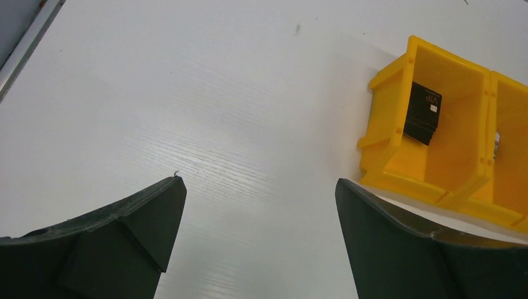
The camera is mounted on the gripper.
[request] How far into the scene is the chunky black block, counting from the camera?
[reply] Its depth is about 37.1 centimeters.
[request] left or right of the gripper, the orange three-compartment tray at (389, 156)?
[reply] Going by the photo, right.
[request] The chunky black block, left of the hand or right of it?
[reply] From what I can see, right.
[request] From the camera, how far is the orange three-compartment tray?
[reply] About 29.1 centimeters.
